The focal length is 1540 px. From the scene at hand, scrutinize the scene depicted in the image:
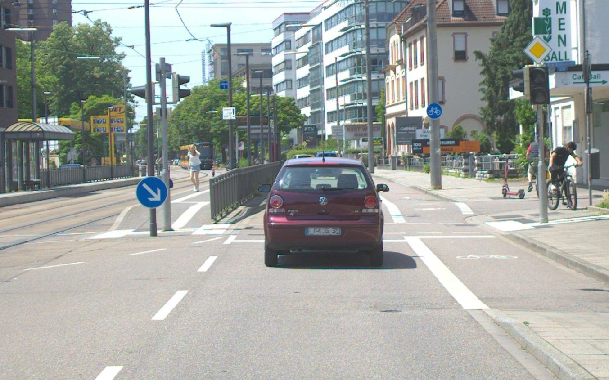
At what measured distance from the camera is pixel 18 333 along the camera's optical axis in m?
12.9

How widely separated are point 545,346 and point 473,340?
2.48ft

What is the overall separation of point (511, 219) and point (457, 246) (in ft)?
25.5

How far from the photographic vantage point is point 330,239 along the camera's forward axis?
19.8 m

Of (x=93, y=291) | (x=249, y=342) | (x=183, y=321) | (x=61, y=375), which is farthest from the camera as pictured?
(x=93, y=291)

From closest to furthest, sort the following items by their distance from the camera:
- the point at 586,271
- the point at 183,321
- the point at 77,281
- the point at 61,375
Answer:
the point at 61,375 < the point at 183,321 < the point at 77,281 < the point at 586,271

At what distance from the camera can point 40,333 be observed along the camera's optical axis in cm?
1290

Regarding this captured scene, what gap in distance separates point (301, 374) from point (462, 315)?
13.0ft

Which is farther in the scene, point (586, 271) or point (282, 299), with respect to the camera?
point (586, 271)

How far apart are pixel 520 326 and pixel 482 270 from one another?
657 cm

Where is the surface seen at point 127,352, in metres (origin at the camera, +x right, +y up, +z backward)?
(-1.30, -1.19, -11.37)

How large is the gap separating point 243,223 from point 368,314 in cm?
1677

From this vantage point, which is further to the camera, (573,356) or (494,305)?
(494,305)

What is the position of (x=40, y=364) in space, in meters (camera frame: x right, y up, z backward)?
(-1.84, -1.21, -10.77)

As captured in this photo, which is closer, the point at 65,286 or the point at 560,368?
the point at 560,368

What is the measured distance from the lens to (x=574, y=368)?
33.6ft

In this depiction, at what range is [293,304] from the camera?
15.0 m

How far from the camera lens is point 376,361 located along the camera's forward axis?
11.0 metres

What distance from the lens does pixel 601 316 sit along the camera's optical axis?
1367 centimetres

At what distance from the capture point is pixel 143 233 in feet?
92.8

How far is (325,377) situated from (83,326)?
11.9 ft

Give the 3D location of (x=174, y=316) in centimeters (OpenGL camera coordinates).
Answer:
(-117, -113, -1389)

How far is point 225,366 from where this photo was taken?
10631 millimetres
